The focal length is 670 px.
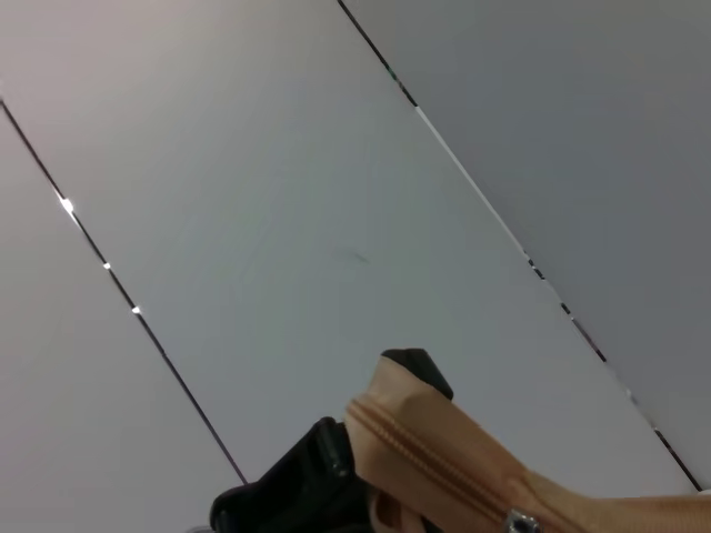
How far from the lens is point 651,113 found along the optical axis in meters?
0.58

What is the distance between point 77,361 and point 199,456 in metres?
0.16

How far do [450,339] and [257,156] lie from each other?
1.010 ft

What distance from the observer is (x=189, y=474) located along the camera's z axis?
27.66 inches

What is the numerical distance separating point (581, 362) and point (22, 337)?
0.61 m

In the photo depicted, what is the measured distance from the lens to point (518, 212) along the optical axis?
2.523 feet

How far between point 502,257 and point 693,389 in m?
0.24

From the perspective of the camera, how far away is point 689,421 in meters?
0.73

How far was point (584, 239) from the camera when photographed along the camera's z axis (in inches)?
28.02

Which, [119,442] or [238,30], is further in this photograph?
[238,30]

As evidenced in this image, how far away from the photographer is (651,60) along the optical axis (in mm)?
560

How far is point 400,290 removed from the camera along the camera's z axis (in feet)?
2.52

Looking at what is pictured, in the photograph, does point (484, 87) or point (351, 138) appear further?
point (351, 138)

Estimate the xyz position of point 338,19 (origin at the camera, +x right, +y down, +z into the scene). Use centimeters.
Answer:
(-3.0, -30.7, 83.2)

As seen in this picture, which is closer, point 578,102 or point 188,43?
point 578,102

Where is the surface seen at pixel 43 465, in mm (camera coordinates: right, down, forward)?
(-324, 201, 690)

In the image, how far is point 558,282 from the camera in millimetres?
777
